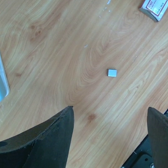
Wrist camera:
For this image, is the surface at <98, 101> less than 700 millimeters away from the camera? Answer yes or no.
yes
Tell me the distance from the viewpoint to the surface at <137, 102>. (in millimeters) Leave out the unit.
330
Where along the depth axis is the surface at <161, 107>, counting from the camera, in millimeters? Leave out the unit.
335
